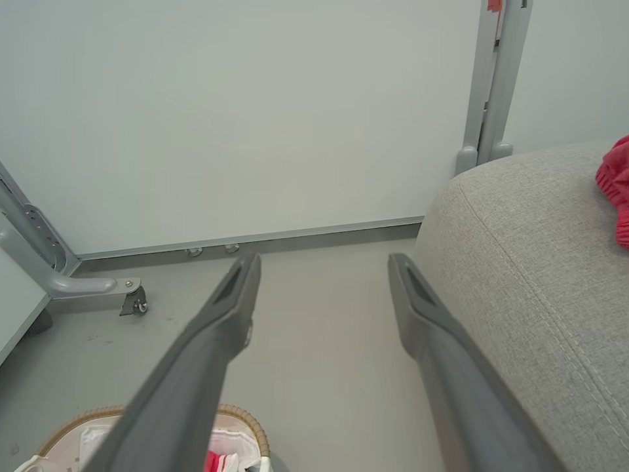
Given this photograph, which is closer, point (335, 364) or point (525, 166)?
point (525, 166)

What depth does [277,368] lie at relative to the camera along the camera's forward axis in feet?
1.898

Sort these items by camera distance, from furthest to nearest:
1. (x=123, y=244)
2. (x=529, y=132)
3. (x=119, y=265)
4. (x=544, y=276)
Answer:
1. (x=119, y=265)
2. (x=123, y=244)
3. (x=529, y=132)
4. (x=544, y=276)

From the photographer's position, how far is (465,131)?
61.5 centimetres

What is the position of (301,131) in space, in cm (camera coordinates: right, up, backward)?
(-2.4, 19.9, -61.5)

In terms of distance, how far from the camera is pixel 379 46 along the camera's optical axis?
1.727ft

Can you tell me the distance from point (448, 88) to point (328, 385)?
55.6cm

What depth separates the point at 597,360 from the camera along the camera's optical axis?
193 mm

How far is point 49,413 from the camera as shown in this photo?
0.565 m

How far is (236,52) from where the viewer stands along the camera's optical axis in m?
0.529

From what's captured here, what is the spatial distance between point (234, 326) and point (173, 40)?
0.591 m

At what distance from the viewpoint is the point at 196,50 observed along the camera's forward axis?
1.728ft

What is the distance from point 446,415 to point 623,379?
196 mm

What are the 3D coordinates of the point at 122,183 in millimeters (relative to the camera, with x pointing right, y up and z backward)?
(-410, 112, -679)

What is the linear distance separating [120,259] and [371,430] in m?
0.788

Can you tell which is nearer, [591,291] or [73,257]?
[591,291]

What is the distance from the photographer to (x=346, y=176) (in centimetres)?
67.4

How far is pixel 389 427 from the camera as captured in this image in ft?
1.563

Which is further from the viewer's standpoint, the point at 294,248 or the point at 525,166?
the point at 294,248

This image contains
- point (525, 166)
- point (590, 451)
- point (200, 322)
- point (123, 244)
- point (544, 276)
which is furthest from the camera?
point (123, 244)

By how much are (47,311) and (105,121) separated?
0.508 meters

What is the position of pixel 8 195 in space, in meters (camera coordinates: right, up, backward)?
(-0.648, 0.087, -0.655)

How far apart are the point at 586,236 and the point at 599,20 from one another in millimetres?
488
